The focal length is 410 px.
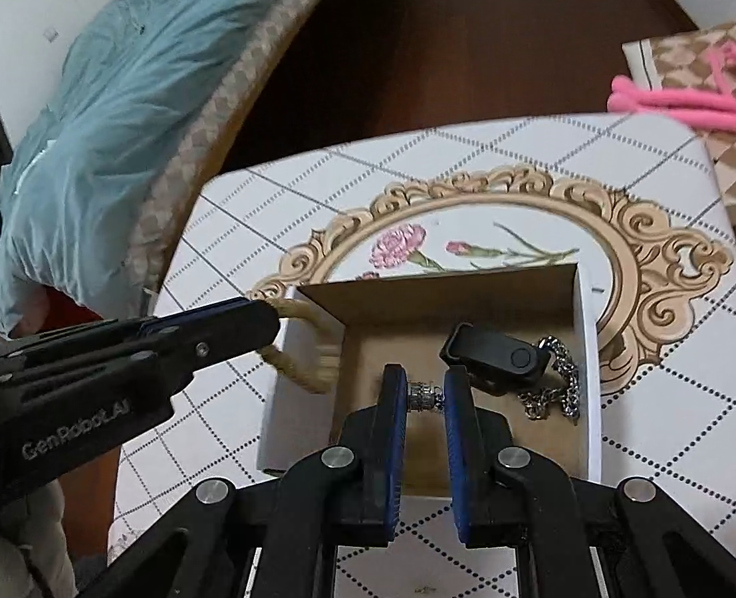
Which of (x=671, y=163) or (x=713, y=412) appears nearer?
(x=713, y=412)

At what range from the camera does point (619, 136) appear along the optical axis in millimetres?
274

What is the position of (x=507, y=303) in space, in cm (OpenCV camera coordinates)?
(8.2, 0.3, 23.2)

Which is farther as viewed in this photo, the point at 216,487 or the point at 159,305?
the point at 159,305

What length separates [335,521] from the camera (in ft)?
0.218

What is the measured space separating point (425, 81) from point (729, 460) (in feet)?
3.931

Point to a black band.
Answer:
[494, 357]

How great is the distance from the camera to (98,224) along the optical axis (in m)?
0.457

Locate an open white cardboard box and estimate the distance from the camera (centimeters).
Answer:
(587, 373), 16.2 centimeters

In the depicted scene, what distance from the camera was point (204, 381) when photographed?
35.7 centimetres

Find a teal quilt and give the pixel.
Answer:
(148, 88)

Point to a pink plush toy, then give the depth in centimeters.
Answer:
(733, 88), 42.8 centimeters

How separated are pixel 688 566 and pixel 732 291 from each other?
24.7 cm

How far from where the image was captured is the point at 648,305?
219 mm

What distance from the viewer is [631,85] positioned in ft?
1.685

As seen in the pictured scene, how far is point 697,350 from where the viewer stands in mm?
193

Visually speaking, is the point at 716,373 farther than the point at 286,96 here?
No

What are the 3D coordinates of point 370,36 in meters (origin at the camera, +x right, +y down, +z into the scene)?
(-0.020, -1.014, 1.359)

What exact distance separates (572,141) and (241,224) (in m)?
0.338

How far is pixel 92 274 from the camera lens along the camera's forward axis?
0.453 m

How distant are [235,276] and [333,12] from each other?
182.0 cm
